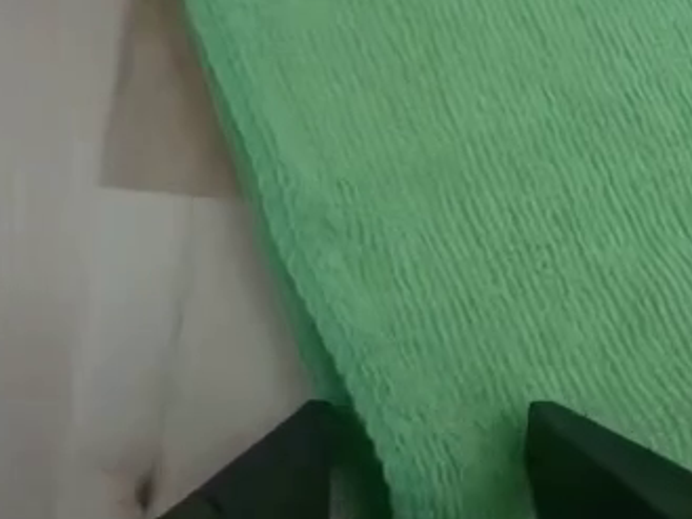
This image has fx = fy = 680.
(1) What is the depth gap between the gripper fingertips and the green cloth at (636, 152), along the approach direction only?
Solution: 3.1 cm
(2) how far left right up down to get on the green cloth
Solution: 3.9 cm to the right; 3.9 cm up
